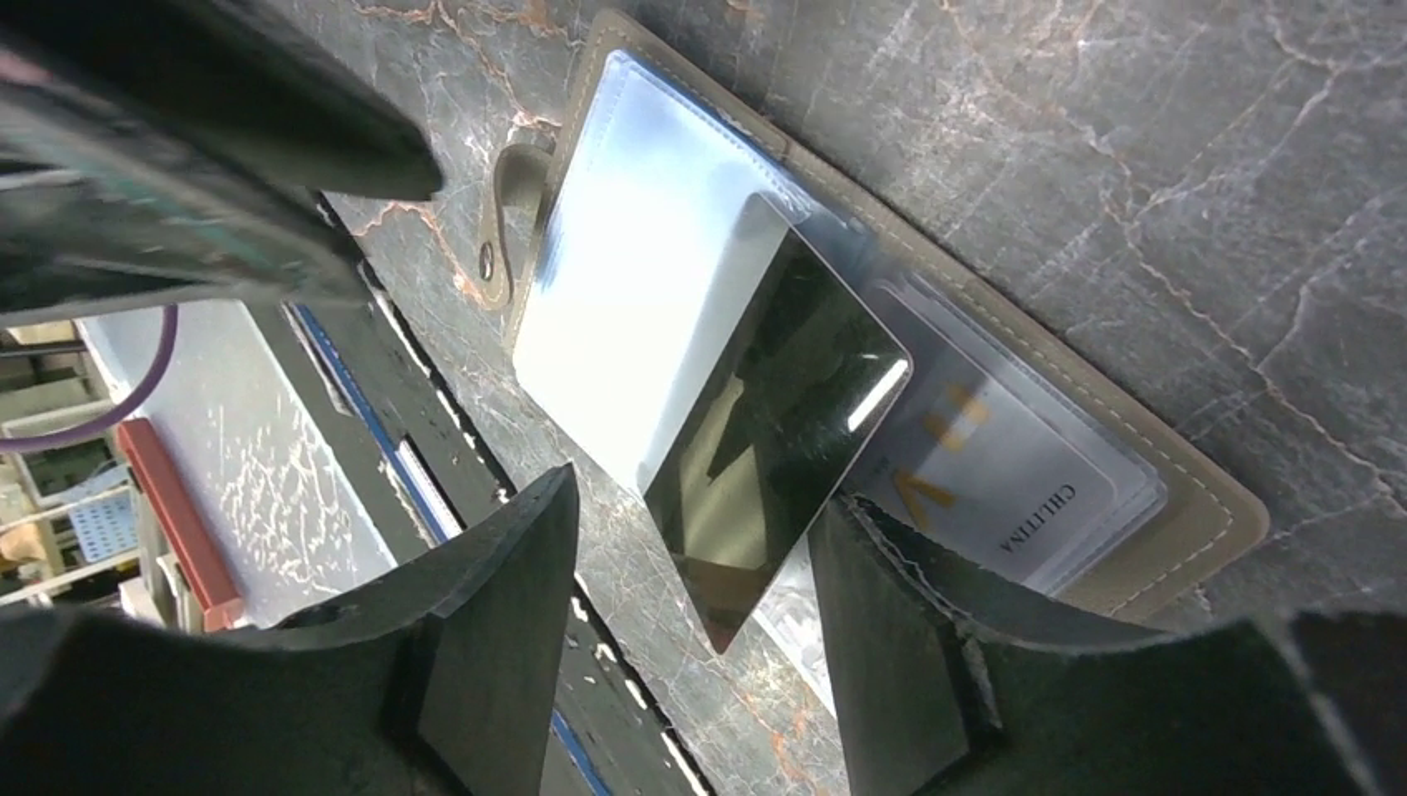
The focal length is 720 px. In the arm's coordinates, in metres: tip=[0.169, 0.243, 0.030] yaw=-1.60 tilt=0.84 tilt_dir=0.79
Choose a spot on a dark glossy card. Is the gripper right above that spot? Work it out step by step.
Dark glossy card: pixel (808, 377)
Spot straight below the gripper: (713, 469)
Offset right in the image ≈ 0.024 m
Offset up in the image ≈ 0.028 m
Image right, in the arm's axes = (cos(yaw), sin(yaw)) = (cos(-1.60), sin(-1.60)) = (-0.029, -1.000)
Image up, in the arm's axes = (-sin(yaw), cos(yaw)) = (1.000, -0.029)
Move = offset right × image right + offset up × image up = 0.024 × (-0.029, -1.000) + 0.028 × (1.000, -0.029) = (0.027, -0.025) m
Goal = tip + move = (0.169, 0.243) + (0.027, -0.025) = (0.196, 0.218) m
Distance to move = √(0.027² + (-0.025)²) = 0.037 m
Lined up (within 0.02 m)? 0.037 ≥ 0.02, so no
